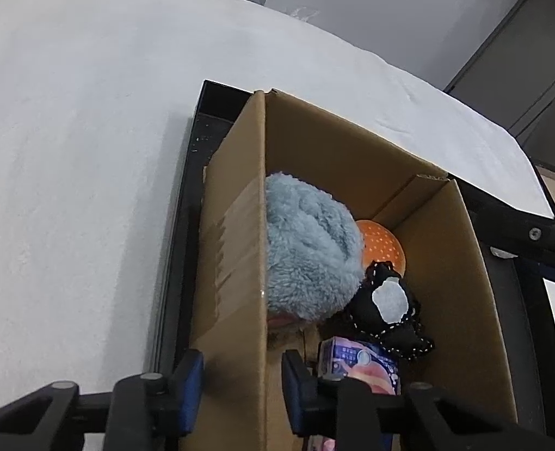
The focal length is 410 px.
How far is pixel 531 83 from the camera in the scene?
4.075 ft

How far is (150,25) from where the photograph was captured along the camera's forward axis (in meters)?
0.42

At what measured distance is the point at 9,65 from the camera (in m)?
0.29

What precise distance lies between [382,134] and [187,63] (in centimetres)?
24.7

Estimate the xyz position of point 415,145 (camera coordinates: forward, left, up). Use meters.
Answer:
(0.514, -0.184, 0.108)

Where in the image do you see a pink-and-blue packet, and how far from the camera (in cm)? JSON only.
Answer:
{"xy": [361, 365], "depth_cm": 21.6}

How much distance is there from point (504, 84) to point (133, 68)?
1.52 meters

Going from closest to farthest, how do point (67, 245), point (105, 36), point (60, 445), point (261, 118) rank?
point (60, 445) < point (261, 118) < point (67, 245) < point (105, 36)

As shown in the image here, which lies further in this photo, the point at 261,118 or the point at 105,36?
the point at 105,36

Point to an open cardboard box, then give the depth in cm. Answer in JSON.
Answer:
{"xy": [239, 238], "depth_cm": 17.1}

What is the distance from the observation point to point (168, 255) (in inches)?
9.54

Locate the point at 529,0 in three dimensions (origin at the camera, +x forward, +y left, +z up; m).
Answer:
(1.262, -1.064, 0.960)

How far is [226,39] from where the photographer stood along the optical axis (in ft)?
1.53

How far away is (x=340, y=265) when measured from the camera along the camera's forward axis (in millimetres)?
204

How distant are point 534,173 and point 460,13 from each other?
3.573ft

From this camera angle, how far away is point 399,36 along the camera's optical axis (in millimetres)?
1524

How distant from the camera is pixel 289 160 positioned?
0.25m

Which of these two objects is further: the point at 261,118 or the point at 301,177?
the point at 301,177

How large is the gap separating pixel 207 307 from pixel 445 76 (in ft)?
6.03
